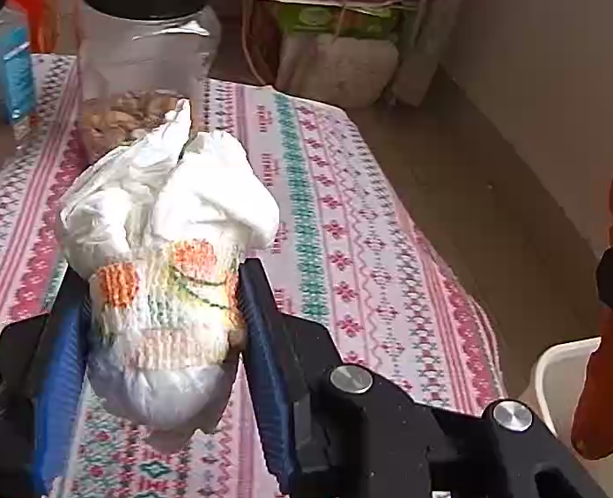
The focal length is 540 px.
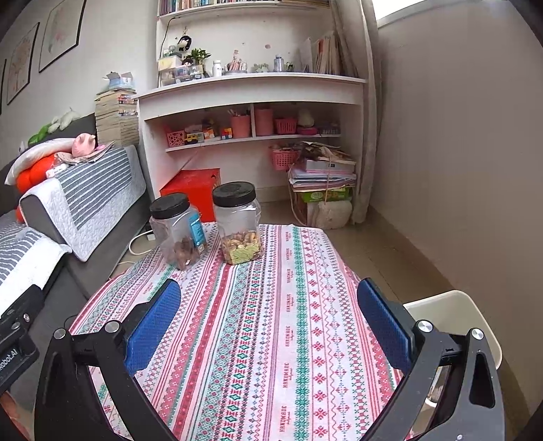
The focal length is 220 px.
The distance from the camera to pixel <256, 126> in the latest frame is 1.07 m.
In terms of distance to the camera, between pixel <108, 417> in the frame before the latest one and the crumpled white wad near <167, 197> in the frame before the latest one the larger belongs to pixel <108, 417> in the frame before the latest one.
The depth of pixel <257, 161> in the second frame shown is 1.31 m.
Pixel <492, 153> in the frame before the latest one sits 1.00 m from the camera.
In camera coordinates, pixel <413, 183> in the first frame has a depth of 0.96 m.
